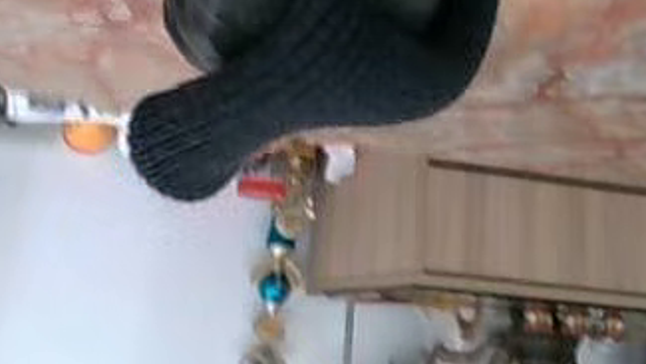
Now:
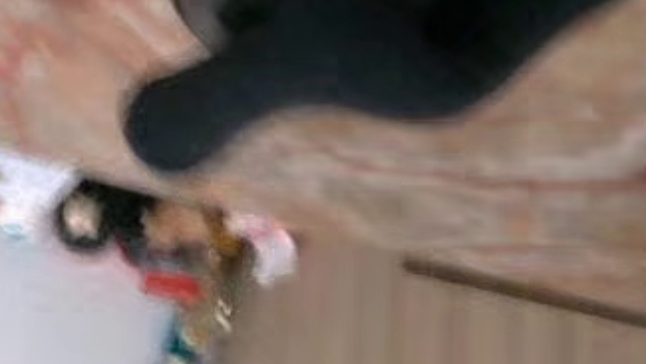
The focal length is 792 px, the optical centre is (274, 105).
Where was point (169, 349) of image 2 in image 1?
[268, 238]
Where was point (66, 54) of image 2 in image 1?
[118, 53]
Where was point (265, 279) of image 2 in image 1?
[335, 178]
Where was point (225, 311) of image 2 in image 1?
[310, 204]
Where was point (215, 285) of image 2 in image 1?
[301, 185]
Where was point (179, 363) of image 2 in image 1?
[277, 248]
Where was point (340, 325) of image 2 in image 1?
[388, 209]
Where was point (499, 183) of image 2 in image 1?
hidden
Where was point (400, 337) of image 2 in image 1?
[427, 215]
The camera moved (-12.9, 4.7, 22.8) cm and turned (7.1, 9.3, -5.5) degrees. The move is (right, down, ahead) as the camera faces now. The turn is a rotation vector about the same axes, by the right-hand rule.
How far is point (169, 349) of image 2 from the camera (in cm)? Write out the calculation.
Same point in image 1: (268, 238)
Lens distortion: small
With the camera's turn undone = (268, 238) rotated by (-7.1, -9.3, 5.5) degrees = (118, 337)
Parallax in x = 118 − 169 = -51 px
Pixels from centre = 118 − 274 = -156 px
Depth = (focal length × move right − pixels from centre × move ahead) / parallax = (792 × (-12.9) − (-156) × 22.8) / (-51) = (-10216.8 − (-3556.8)) / (-51) = -6660 / (-51) = 130.6 cm
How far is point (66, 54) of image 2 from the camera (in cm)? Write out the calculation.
Same point in image 1: (118, 53)
Lens distortion: small
With the camera's turn undone = (118, 53) rotated by (-7.1, -9.3, 5.5) degrees = (-20, 129)
Parallax in x = -20 − 66 = -86 px
Pixels from centre = -20 − 274 = -294 px
Depth = (focal length × move right − pixels from centre × move ahead) / parallax = (792 × (-12.9) − (-294) × 22.8) / (-86) = (-10216.8 − (-6703.2)) / (-86) = -3513.6 / (-86) = 40.9 cm
